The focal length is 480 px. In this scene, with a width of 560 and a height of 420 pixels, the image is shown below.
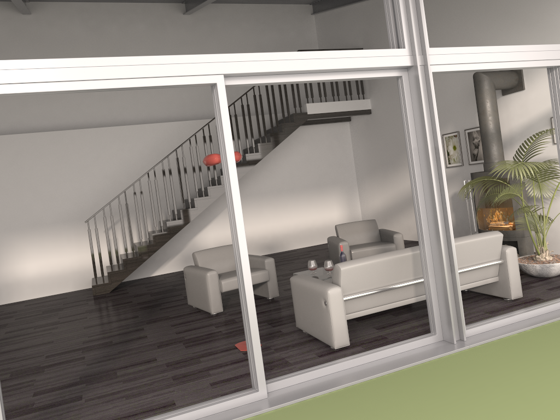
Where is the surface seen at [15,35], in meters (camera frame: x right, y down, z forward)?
(-5.32, -3.12, 9.74)

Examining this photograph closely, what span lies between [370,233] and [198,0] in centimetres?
594

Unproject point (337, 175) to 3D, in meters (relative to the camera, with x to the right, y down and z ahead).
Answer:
(1.32, -0.35, 11.10)

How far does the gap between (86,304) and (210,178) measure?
3026 mm

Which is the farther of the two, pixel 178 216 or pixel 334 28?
pixel 334 28

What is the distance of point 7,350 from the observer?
5458mm

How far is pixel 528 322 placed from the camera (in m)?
4.03

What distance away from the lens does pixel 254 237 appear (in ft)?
33.9

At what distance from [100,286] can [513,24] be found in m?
7.60

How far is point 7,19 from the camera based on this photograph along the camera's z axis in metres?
9.71

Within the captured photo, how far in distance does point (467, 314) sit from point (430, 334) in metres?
0.85

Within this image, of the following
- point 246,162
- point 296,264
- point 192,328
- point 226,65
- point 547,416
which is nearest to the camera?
point 547,416

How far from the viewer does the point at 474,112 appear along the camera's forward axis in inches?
301

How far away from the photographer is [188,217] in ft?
29.1

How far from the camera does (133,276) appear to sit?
9.42 meters

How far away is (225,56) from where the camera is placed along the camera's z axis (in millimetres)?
3250

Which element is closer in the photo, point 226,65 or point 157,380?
point 226,65

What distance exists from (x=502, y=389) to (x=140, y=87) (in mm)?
2938

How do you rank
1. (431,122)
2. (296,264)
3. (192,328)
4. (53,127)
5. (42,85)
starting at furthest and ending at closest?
(53,127) → (296,264) → (192,328) → (431,122) → (42,85)

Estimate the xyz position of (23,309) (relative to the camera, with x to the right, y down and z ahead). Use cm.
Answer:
(-417, 192, 788)

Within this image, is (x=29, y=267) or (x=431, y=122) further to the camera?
(x=29, y=267)

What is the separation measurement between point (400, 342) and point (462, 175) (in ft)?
16.2

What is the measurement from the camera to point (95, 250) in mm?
9201
